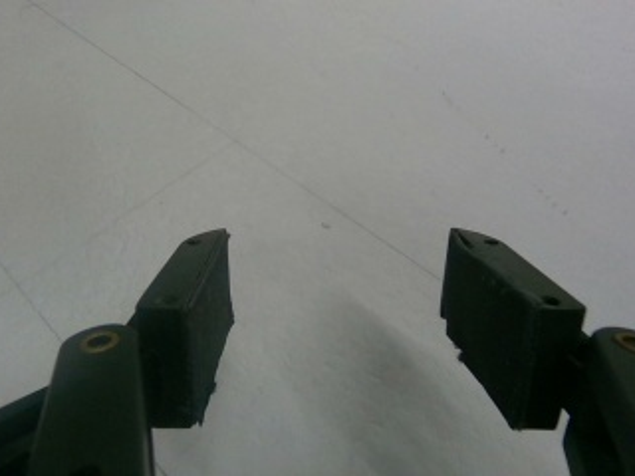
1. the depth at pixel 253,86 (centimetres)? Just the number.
19.7
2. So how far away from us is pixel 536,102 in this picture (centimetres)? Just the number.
20.0
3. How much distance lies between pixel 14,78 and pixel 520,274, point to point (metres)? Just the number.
0.226
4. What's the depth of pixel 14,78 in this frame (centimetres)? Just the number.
19.3
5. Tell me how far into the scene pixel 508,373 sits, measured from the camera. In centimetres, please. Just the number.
7.6
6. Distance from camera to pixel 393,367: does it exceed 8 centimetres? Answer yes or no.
Yes.
